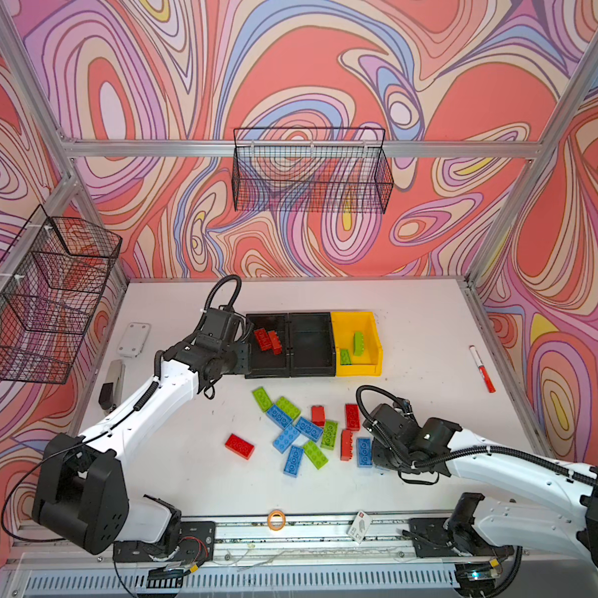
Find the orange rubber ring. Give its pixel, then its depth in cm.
(276, 512), 77.1 cm
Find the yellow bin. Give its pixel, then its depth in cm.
(345, 325), 107.8 cm
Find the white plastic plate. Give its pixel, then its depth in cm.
(135, 336), 107.3 cm
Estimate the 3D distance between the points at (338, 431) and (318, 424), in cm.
5.2
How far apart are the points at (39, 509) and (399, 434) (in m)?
0.540
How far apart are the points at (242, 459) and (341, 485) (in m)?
0.234
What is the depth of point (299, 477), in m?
0.835
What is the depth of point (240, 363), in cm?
77.3
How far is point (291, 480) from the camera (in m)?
0.828
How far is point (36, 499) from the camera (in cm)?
43.2
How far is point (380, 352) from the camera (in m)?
0.972
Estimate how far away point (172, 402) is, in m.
0.536
